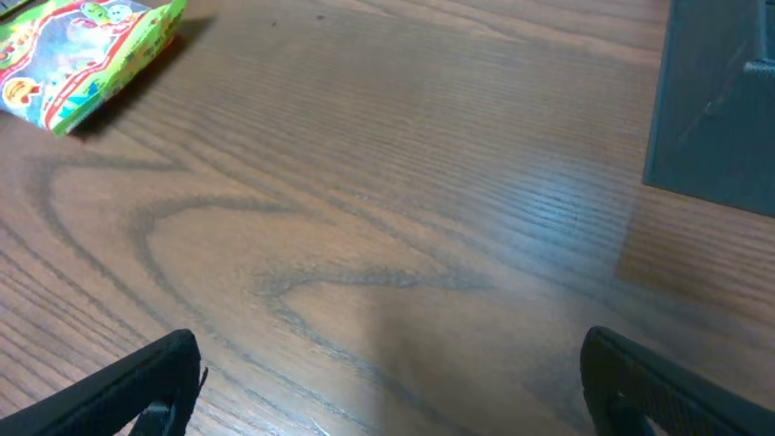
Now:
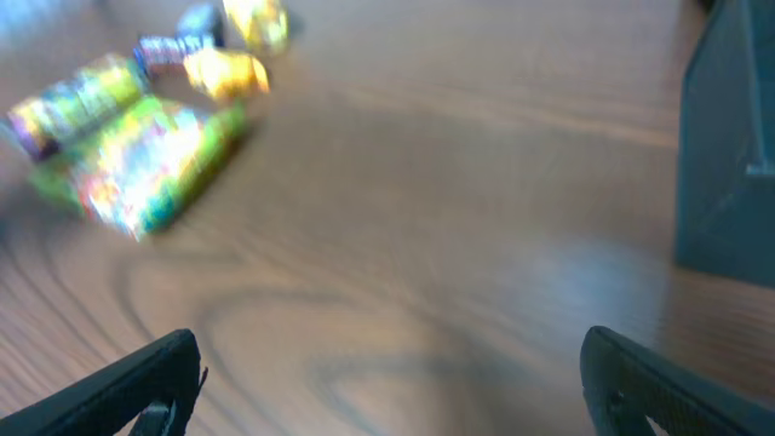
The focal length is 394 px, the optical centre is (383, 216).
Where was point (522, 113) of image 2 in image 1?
[501, 23]
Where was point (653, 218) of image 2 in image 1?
[627, 136]
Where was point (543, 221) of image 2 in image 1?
[515, 135]
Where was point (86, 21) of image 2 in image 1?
out of view
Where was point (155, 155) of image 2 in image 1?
[83, 51]
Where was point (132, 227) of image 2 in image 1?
[53, 129]
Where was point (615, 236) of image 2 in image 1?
[588, 153]
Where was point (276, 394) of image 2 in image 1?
[223, 306]
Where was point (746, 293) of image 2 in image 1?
[708, 211]
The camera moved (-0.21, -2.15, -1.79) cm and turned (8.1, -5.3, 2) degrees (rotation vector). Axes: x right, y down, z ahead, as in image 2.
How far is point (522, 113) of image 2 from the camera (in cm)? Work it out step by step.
Same point in image 1: (501, 23)
Lens distortion: small
Corrected for the turn = (501, 23) rotated by (-8.1, 5.3, -2) degrees = (528, 79)
Shift in y = 79 − 113 = -34 px
Pixels from centre = 79 − 216 = -137 px
Depth = (focal length × move down − pixels from centre × move ahead) ÷ shift = (394 × (-2.15) − (-137) × (-1.79)) ÷ (-34) = (-847.1 − 245.23) ÷ (-34) = -1092.33 ÷ (-34) = 32.1 cm
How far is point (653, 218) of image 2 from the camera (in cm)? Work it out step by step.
Same point in image 1: (627, 136)
Lens distortion: small
Corrected for the turn = (627, 136) rotated by (-8.1, 5.3, -2) degrees = (673, 180)
Shift in y = 180 − 218 = -38 px
Pixels from centre = 180 − 216 = -36 px
Depth = (focal length × move down − pixels from centre × move ahead) ÷ shift = (394 × (-2.15) − (-36) × (-1.79)) ÷ (-38) = (-847.1 − 64.44) ÷ (-38) = -911.54 ÷ (-38) = 24.0 cm
